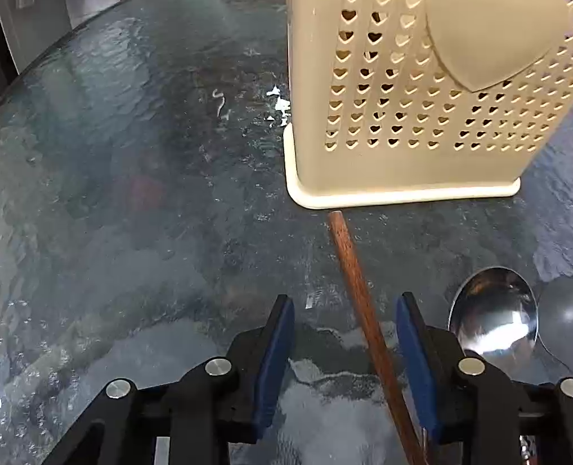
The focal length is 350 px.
### Less than 0.2 m between the lens and the spot at [354, 441]? Answer yes or no.
yes

### Who is nearer to the camera, the spot at [568, 373] or the spot at [111, 388]?
the spot at [111, 388]

### Which is closer to where the photo was taken from, the spot at [240, 121] or the spot at [98, 317]?
the spot at [98, 317]

### How far back is the spot at [228, 5] relative to the spot at [350, 430], as seen by the camera? Roughly is fine.
0.20 m

### Quick check: how far is the spot at [240, 121] from the spot at [98, 317]? Roughly is fine.
0.14 m

### Please compute the straight-line distance between the spot at [354, 441] and the spot at [568, 373]. Roughly is fine.
0.11 m

### How far off is the spot at [228, 5] from the spot at [111, 388]? Roughly is fine.
0.37 m

